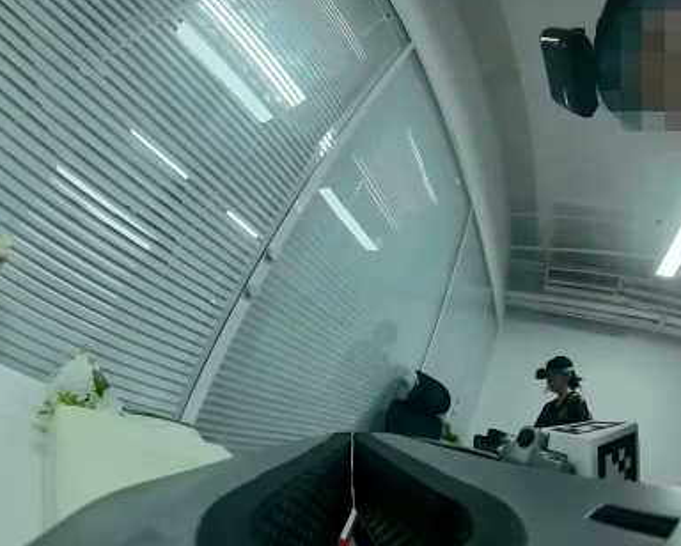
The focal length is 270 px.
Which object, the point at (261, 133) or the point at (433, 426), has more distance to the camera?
the point at (433, 426)
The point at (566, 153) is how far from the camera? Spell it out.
one thousand nine hundred thirty-three millimetres
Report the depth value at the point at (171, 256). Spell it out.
four hundred seventy-five millimetres
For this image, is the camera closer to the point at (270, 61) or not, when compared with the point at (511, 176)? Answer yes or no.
yes
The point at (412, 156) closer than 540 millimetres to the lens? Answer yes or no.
no
